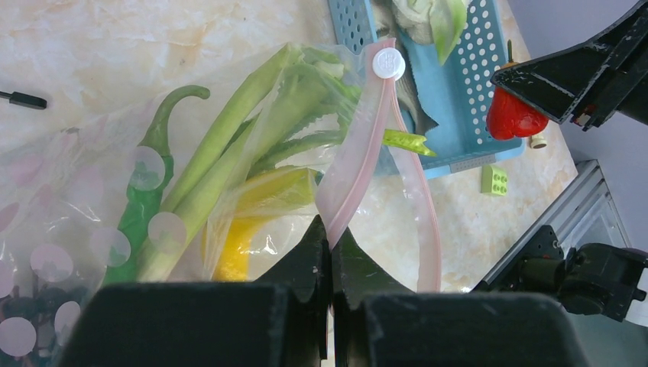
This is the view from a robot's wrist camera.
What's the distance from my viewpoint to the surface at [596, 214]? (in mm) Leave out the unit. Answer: 641
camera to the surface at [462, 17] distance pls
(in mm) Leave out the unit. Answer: 399
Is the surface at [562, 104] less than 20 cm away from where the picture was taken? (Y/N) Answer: N.
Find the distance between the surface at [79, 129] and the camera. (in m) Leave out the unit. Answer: 0.292
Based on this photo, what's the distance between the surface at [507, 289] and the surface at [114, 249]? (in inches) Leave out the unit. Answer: 20.6
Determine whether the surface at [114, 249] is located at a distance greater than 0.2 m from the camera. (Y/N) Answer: Y.
